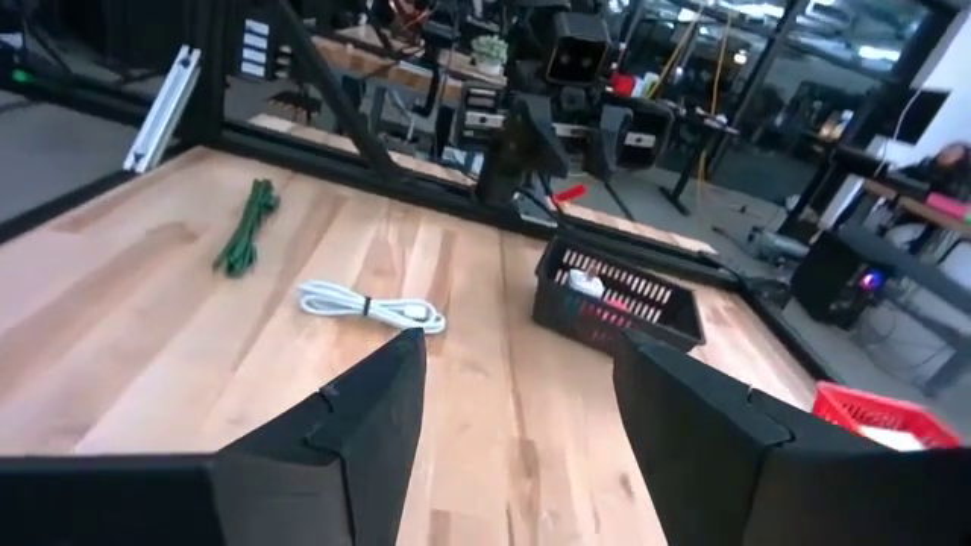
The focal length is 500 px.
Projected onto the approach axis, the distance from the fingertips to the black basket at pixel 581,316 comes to 0.30 m.
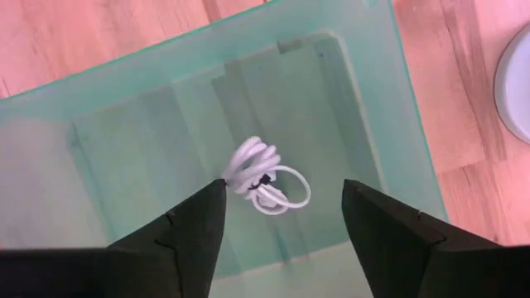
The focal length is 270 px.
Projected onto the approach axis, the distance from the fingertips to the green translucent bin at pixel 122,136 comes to 0.11 m.
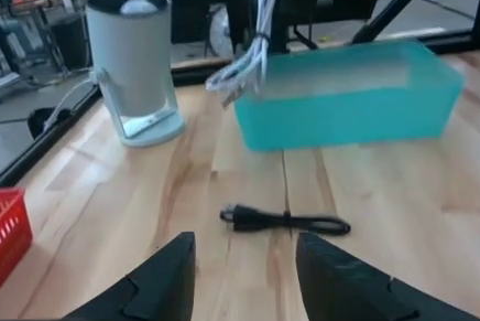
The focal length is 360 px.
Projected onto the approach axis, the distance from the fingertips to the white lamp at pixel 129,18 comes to 0.37 m.
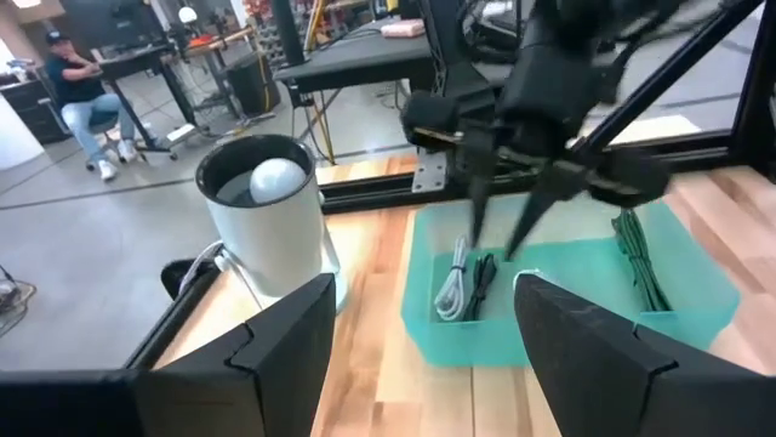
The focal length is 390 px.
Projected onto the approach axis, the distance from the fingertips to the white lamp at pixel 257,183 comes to 0.33 m.
